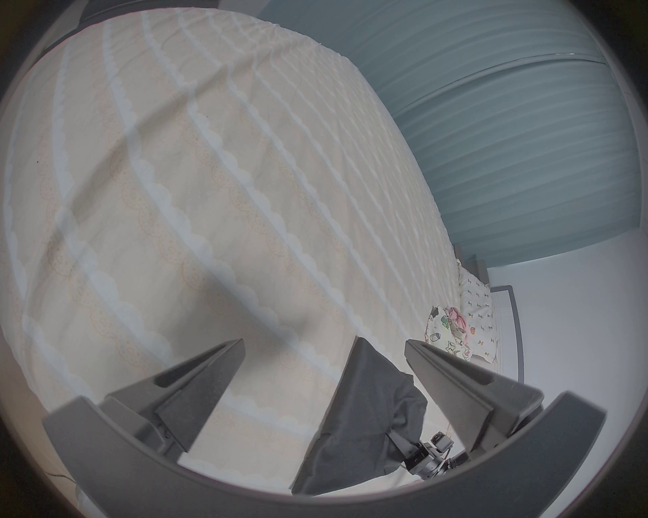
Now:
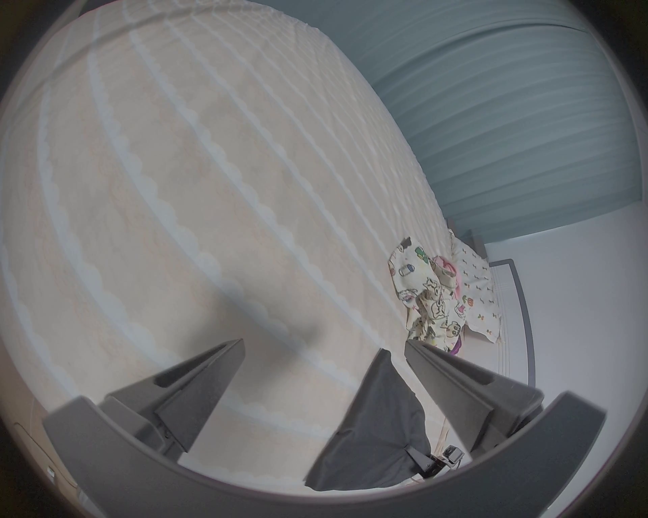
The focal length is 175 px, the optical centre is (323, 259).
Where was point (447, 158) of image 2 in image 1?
[458, 193]
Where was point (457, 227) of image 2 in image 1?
[462, 252]
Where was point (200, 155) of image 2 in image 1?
[353, 334]
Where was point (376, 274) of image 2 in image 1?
hidden
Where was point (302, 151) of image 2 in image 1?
[390, 285]
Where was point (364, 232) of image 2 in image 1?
[415, 324]
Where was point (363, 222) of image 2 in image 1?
[415, 316]
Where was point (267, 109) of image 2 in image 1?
[369, 254]
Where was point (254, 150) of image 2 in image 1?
[372, 308]
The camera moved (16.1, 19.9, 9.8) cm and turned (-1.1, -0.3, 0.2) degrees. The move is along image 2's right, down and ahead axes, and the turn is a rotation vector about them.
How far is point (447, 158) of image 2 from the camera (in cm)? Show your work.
Match in image 1: (458, 193)
Lens distortion: too large to triangulate
Depth: about 103.9 cm
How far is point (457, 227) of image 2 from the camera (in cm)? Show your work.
Match in image 1: (462, 252)
Lens distortion: too large to triangulate
Depth: about 138.7 cm
